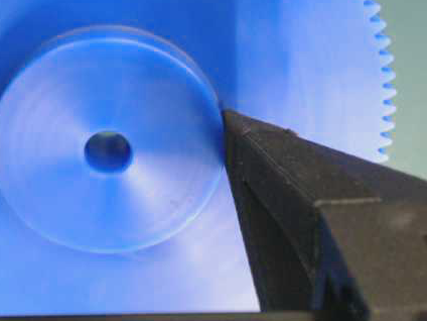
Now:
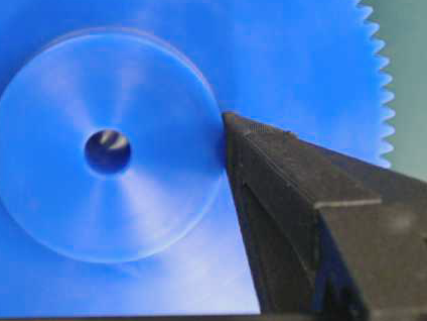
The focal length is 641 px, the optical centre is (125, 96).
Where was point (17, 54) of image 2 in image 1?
moved
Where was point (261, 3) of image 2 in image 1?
out of view
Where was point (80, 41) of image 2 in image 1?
moved
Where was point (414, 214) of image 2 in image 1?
on the gripper
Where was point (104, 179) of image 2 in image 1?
moved
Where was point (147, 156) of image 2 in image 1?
moved
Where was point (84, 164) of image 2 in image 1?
moved
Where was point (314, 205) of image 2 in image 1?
on the gripper
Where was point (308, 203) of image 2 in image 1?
on the gripper
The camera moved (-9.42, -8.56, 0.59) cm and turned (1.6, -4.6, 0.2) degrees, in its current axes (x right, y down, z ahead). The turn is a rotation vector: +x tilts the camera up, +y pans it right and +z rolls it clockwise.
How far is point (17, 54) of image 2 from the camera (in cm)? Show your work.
In image 1: it moved, so can't triangulate
Estimated depth ≈ 17.5 cm
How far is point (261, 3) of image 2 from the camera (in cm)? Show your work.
In image 1: out of view, so can't triangulate
Estimated depth ≈ 17.5 cm
